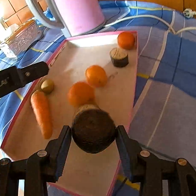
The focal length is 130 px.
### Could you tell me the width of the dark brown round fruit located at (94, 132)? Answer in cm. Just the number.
3.7

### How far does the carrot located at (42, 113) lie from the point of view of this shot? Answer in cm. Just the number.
19.1

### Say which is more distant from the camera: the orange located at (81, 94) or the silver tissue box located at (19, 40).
silver tissue box

